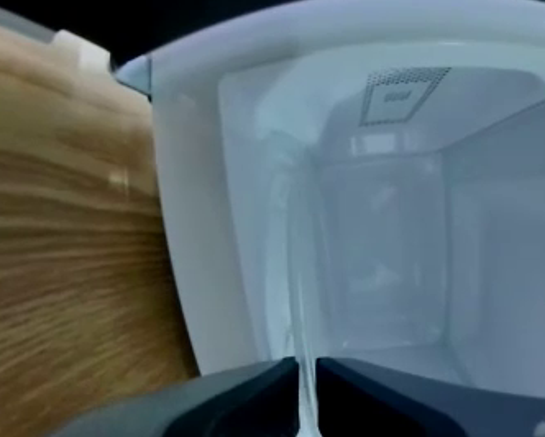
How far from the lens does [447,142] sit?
9.47 inches

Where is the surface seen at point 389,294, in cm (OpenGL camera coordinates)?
(16.1, -10.5, -30.6)

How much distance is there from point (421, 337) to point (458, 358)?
66mm

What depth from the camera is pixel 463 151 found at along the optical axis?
22.2 centimetres

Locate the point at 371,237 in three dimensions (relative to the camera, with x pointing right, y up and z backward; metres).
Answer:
(0.132, -0.024, -0.311)

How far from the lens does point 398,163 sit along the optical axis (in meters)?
0.289

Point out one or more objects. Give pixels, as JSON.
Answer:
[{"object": "clear glass turntable plate", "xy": [296, 301]}]

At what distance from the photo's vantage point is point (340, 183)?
310mm

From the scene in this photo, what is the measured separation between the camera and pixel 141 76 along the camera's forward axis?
0.078 meters

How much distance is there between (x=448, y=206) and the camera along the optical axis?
270 millimetres

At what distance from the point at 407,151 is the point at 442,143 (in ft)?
0.142

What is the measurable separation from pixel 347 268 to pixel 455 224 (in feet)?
0.501

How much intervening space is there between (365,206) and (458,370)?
9.56 inches

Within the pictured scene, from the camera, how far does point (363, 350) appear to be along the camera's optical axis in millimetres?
309

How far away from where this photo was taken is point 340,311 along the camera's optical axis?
315mm
